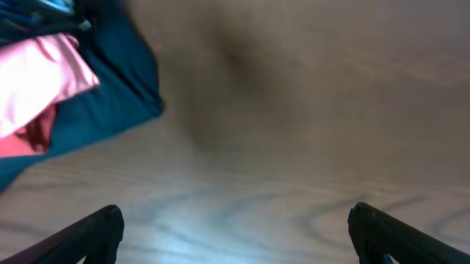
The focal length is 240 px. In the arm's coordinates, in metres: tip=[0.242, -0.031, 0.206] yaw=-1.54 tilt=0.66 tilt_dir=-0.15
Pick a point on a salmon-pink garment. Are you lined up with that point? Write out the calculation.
Salmon-pink garment: at (44, 73)
Where the gripper would land if it went straight down: (211, 190)
Error right in the picture ~ -0.152 m
Error up in the picture ~ 0.102 m
Picture right, in the arm's axes = (cos(yaw), sin(yaw)) = (cos(-1.54), sin(-1.54)) = (0.031, -1.000)
Picture up, in the arm's axes = (-sin(yaw), cos(yaw)) = (1.000, 0.031)
Move = error right * picture right + error up * picture up = -0.152 * (0.031, -1.000) + 0.102 * (1.000, 0.031) = (0.097, 0.155) m
New position = tip + move = (0.242, -0.031) + (0.097, 0.155) = (0.339, 0.124) m
Distance to move = sqrt(0.097**2 + 0.155**2) = 0.183 m
Lined up (within 0.02 m)? 0.183 >= 0.02, so no
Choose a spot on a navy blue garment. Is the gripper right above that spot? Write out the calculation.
Navy blue garment: at (110, 95)
Where the gripper would land if it went straight down: (211, 190)
Error right in the picture ~ -0.116 m
Error up in the picture ~ 0.103 m
Picture right, in the arm's axes = (cos(yaw), sin(yaw)) = (cos(-1.54), sin(-1.54)) = (0.031, -1.000)
Picture up, in the arm's axes = (-sin(yaw), cos(yaw)) = (1.000, 0.031)
Move = error right * picture right + error up * picture up = -0.116 * (0.031, -1.000) + 0.103 * (1.000, 0.031) = (0.099, 0.119) m
New position = tip + move = (0.242, -0.031) + (0.099, 0.119) = (0.341, 0.088) m
Distance to move = sqrt(0.099**2 + 0.119**2) = 0.155 m
Lined up (within 0.02 m)? 0.155 >= 0.02, so no
